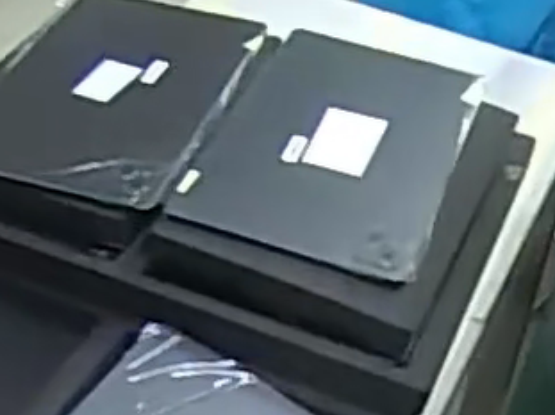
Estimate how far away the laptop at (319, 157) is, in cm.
84.3
